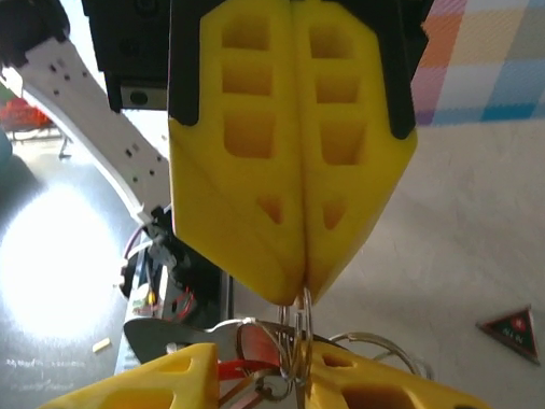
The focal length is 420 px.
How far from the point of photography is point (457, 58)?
690mm

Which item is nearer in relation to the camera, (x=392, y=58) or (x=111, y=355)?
(x=392, y=58)

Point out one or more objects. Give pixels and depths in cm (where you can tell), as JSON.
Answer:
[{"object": "dark red triangle", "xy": [511, 332], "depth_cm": 48.0}, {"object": "red key", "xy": [241, 372]}, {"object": "keyring", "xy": [299, 318]}]

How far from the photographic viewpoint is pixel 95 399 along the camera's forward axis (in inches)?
2.58

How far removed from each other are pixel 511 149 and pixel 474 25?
0.196 meters

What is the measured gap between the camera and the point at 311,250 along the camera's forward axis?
77 millimetres

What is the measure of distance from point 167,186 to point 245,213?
0.380m

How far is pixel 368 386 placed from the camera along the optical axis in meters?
0.072

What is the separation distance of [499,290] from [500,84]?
388 mm

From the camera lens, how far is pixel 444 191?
0.625 metres

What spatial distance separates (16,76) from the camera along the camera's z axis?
36.7cm

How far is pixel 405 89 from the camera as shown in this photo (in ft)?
0.299

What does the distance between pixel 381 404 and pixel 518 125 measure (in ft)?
2.489

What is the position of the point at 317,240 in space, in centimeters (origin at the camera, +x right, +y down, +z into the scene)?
(0.8, 0.7, 7.7)

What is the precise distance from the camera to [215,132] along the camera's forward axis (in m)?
0.080

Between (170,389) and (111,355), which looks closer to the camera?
(170,389)

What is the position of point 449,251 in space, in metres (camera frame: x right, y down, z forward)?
(0.229, 0.061, 0.559)

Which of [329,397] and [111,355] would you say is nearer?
[329,397]
